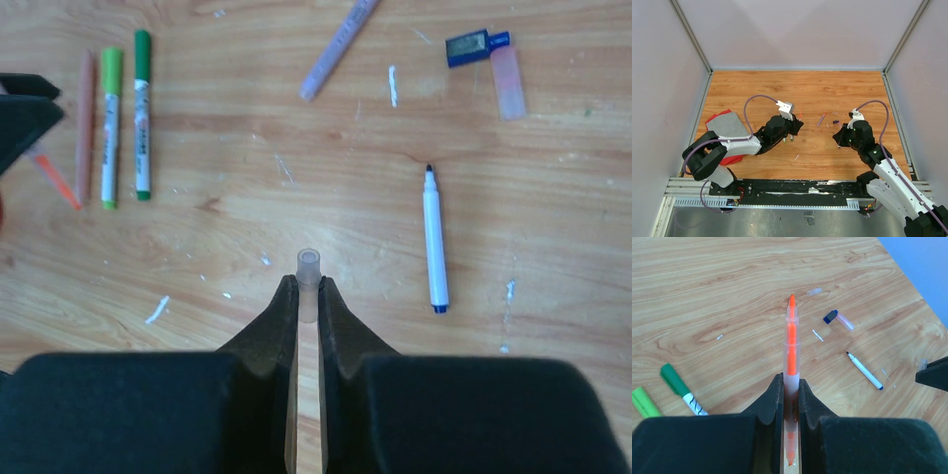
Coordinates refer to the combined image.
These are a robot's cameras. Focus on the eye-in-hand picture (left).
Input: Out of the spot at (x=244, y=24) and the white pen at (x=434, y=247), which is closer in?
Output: white pen at (x=434, y=247)
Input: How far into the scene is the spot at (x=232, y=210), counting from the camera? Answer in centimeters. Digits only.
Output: 28.9
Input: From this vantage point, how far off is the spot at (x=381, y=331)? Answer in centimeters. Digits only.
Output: 24.3
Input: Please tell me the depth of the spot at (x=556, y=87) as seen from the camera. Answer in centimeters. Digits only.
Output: 20.8
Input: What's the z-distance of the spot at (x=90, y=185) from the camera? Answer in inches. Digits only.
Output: 13.8
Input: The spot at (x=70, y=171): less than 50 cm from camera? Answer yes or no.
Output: yes
